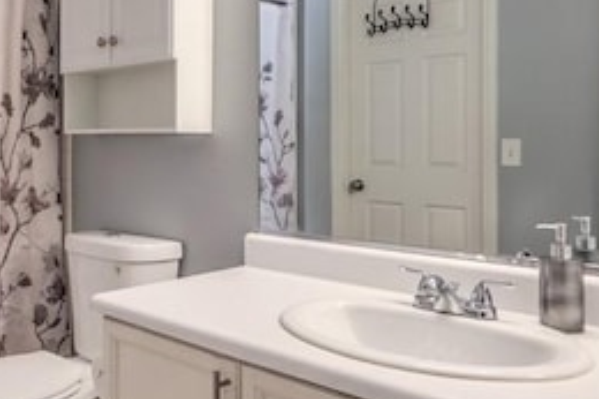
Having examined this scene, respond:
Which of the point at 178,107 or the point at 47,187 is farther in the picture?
the point at 47,187

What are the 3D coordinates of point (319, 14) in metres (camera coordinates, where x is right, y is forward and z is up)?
(0.03, 1.61, 0.46)

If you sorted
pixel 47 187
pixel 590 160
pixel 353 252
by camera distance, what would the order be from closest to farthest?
1. pixel 590 160
2. pixel 353 252
3. pixel 47 187

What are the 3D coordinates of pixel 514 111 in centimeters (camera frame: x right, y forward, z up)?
(39, 137, 17)

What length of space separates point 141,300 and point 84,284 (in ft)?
2.45

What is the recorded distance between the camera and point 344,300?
137 centimetres

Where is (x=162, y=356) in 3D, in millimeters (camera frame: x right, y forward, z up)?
(-267, 1182, -300)

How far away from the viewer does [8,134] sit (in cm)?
194

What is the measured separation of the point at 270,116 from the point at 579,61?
0.69 meters

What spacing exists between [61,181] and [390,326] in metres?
1.36

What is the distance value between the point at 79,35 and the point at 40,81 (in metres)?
0.30

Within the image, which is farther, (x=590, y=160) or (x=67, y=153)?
(x=67, y=153)

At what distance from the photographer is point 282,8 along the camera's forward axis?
5.46 feet

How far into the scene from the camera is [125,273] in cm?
182

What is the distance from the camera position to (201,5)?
1741 mm

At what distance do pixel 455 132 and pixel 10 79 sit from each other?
1378 mm

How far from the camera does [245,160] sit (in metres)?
1.76

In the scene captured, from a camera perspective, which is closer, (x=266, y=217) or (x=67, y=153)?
(x=266, y=217)

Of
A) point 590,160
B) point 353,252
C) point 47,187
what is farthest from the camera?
point 47,187

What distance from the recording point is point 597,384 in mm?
983

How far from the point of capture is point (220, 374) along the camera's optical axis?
1.10m

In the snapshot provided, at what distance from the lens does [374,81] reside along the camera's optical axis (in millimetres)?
1532

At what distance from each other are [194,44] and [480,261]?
901mm
